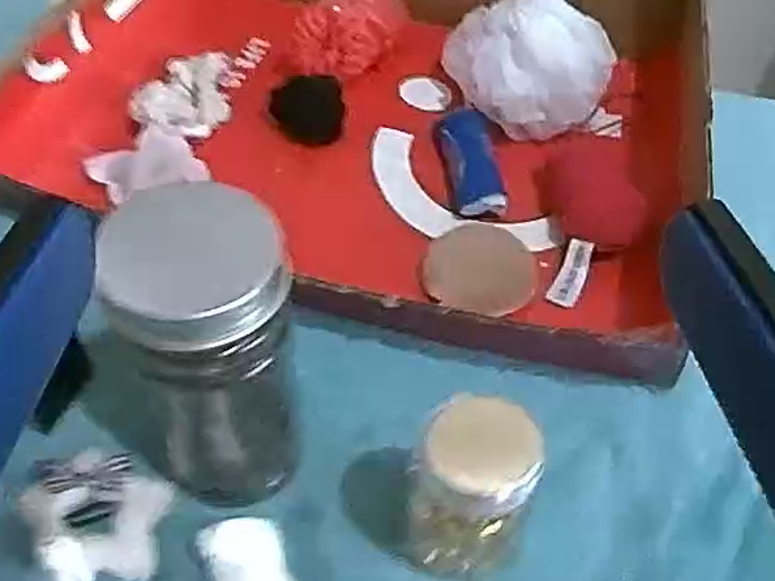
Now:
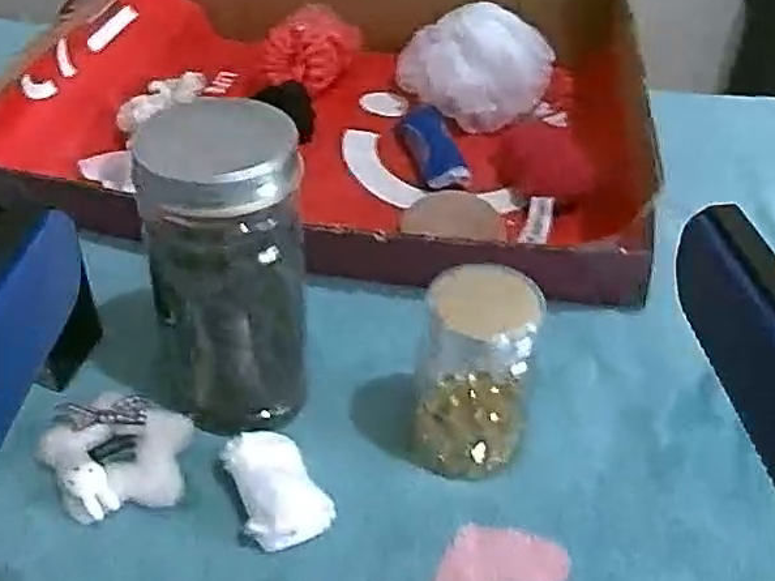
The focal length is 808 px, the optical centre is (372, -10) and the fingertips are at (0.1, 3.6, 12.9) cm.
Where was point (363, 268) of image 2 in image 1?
[374, 318]
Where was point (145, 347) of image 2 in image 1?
[136, 392]
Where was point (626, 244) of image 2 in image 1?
[664, 340]
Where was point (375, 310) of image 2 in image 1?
[382, 365]
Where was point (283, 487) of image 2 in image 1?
out of view
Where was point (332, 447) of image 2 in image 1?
[315, 531]
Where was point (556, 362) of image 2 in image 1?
[569, 449]
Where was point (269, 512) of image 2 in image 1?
out of view
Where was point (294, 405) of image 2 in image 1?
[283, 477]
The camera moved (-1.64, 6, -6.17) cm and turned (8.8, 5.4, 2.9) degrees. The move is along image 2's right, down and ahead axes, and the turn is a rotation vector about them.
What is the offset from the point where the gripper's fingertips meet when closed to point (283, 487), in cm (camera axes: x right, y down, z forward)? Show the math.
Match in image 1: out of view, so can't triangulate
Estimated depth ≈ 23.6 cm
Right of the camera ≈ -3.0 cm
Down from the camera ≈ 16.9 cm
Offset = (right, down, depth) - fingertips = (-3.0, 16.9, 23.6) - (0.1, 3.6, 12.9) = (-3.1, 13.3, 10.7) cm
Between the fingers? no
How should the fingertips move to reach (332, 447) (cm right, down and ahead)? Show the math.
Match in image 1: (315, 531)
Lens distortion: too large to triangulate
Estimated depth ≈ 27.7 cm
Right of the camera ≈ -1.6 cm
Down from the camera ≈ 17.7 cm
Offset = (right, down, depth) - fingertips = (-1.6, 17.7, 27.7) - (0.1, 3.6, 12.9) = (-1.7, 14.1, 14.8) cm
Between the fingers? no
